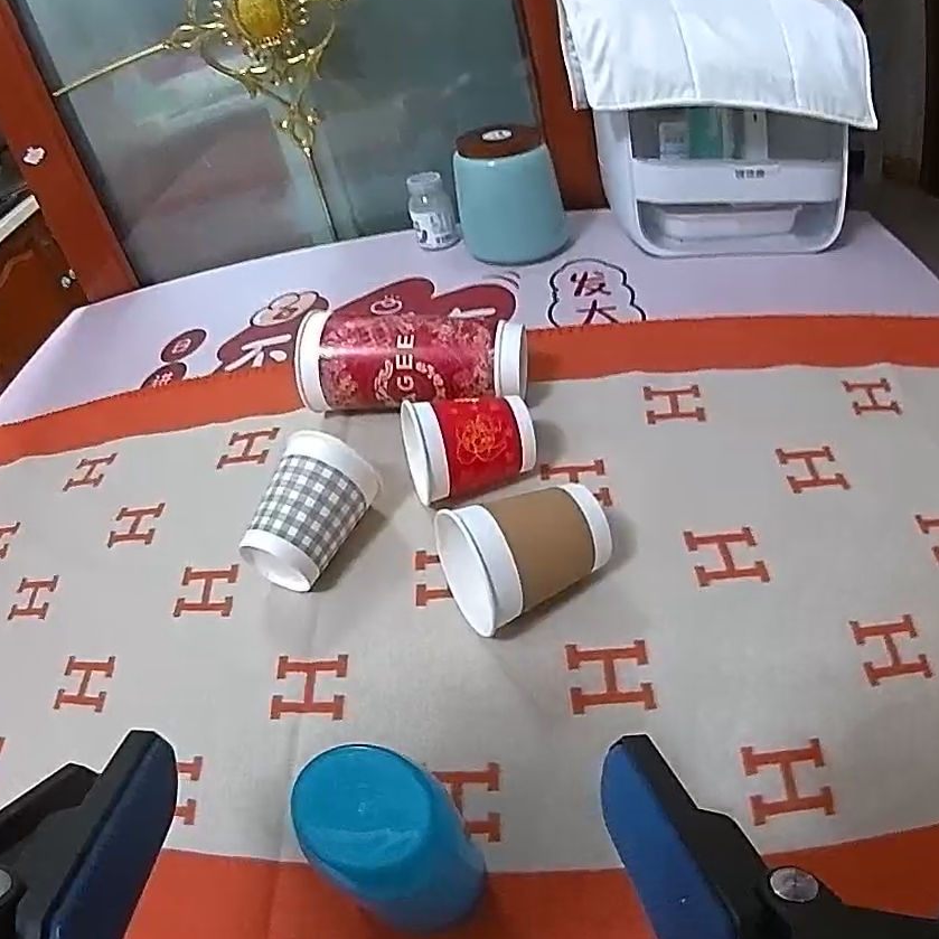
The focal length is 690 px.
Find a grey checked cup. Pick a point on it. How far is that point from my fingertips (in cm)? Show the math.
Where the fingertips would meet: at (392, 761), depth: about 12.9 cm
Grey checked cup: at (309, 508), depth: about 42.1 cm
Forward = object depth - fingertip depth = 42.1 - 12.9 = 29.2 cm
Right of the fingertips: about -4.9 cm
Down from the fingertips: about -7.5 cm
Total distance = sqrt(forward^2 + right^2 + down^2) = sqrt(29.2^2 + (-4.9)^2 + (-7.5)^2) = 30.5 cm
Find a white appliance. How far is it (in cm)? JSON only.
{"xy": [721, 118], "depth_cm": 49.9}
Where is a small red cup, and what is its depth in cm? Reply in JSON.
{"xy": [467, 448], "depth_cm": 42.8}
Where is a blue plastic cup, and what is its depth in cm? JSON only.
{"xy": [385, 833], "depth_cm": 23.8}
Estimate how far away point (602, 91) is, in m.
0.471
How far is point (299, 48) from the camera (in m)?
0.635
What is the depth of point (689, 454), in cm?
44.4
